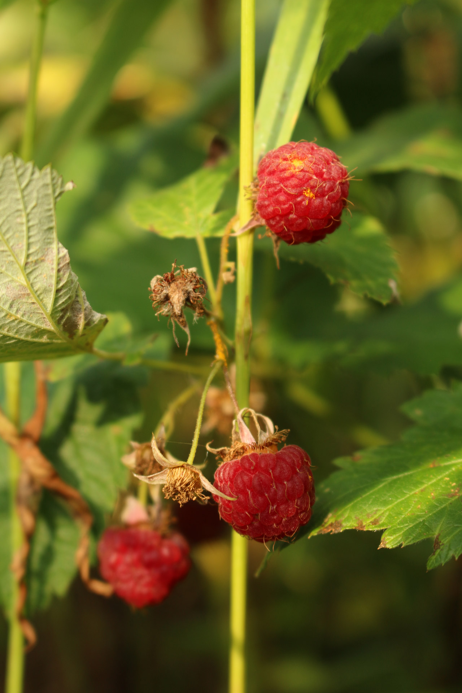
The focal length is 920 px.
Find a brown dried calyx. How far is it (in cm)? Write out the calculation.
Position in the image: (179, 478)
Edge pixels: (152, 453), (232, 499)
Size in pixels = √((232 − 152)² + (499 − 453)²) = 92 px
Real size ≈ 1.5 cm
Distance = focal length × real size / size in pixels = 920 × 1.5 / 92 = 15.0 cm
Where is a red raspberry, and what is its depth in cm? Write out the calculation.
Position in the image: (301, 192)
Edge pixels: (301, 142), (302, 242)
Size in pixels = √((302 − 301)² + (242 − 142)²) = 100 px
Real size ≈ 1.8 cm
Distance = focal length × real size / size in pixels = 920 × 1.8 / 100 = 16.6 cm
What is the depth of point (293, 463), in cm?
15.8
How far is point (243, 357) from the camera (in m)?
0.167
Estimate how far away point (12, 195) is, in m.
0.159
